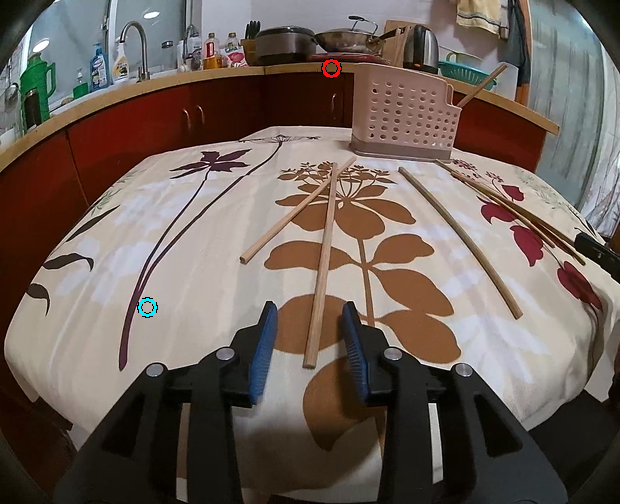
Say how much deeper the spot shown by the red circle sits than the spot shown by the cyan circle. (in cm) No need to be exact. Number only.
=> 53
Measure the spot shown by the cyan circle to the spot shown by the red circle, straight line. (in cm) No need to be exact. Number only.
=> 88
